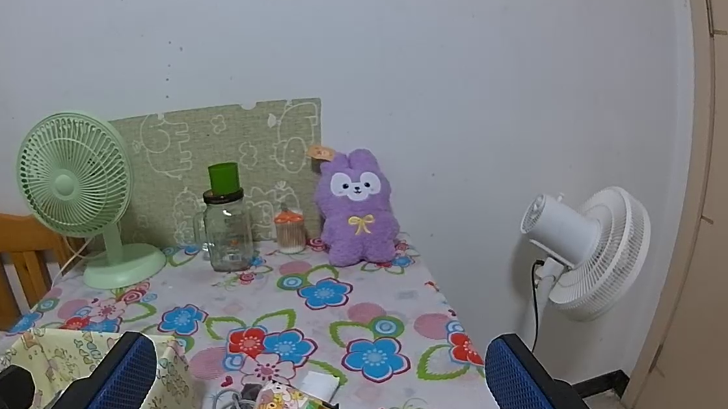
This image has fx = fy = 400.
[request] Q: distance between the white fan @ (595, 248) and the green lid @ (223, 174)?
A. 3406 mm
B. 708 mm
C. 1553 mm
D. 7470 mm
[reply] B. 708 mm
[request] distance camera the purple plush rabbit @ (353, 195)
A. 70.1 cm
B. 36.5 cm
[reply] A. 70.1 cm
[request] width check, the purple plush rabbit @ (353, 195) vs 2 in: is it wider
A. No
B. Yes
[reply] B. Yes
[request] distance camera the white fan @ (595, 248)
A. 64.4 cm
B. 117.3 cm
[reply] A. 64.4 cm
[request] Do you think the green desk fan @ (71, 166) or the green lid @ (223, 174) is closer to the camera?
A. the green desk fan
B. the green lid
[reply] A. the green desk fan
